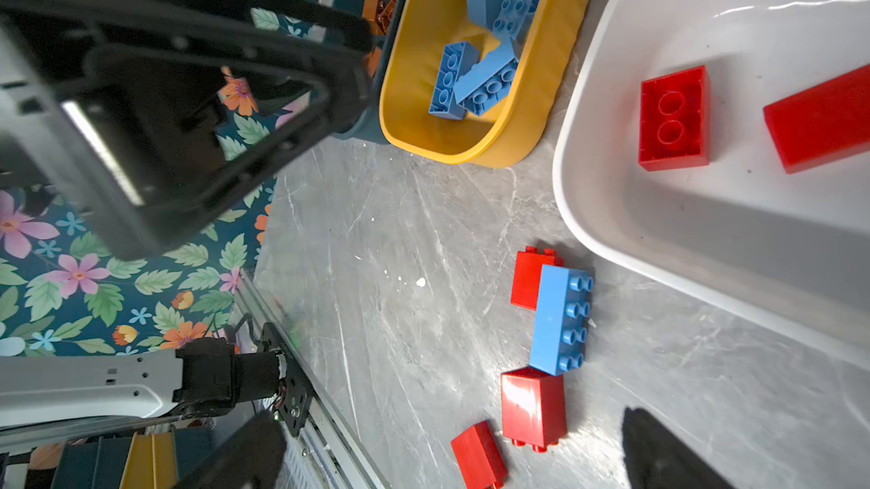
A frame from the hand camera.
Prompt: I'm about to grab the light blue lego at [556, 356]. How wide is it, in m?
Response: ~0.034 metres.

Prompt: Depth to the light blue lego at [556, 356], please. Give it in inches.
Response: ~8.7 inches.

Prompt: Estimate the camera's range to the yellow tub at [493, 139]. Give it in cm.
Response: ~23.8 centimetres.

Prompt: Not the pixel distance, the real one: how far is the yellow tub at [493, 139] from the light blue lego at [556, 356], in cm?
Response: ~13.8 centimetres.

